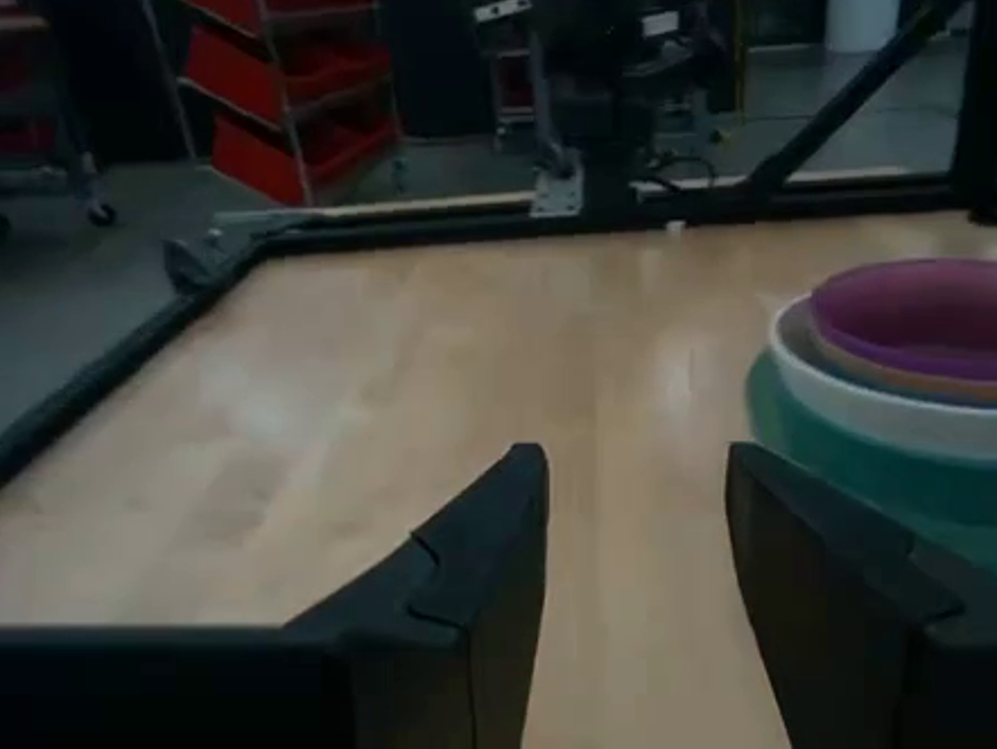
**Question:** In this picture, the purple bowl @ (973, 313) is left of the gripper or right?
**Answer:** right

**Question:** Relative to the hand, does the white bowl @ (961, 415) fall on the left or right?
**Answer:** right

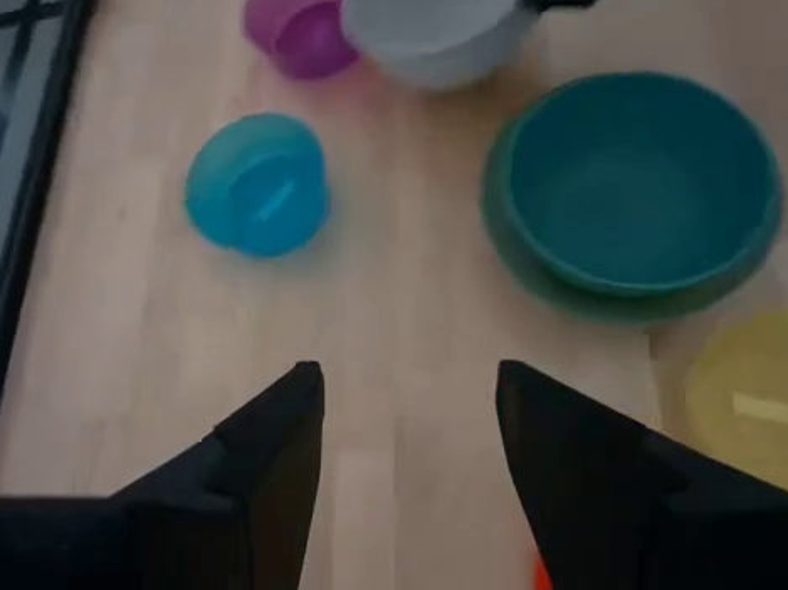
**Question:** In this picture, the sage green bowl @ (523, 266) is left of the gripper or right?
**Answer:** right

